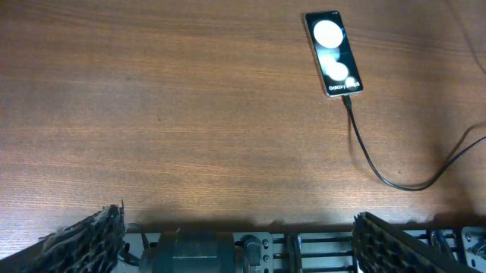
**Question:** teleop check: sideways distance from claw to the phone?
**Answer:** It's 160 mm right.

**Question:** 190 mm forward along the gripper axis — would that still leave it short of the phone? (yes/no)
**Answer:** yes

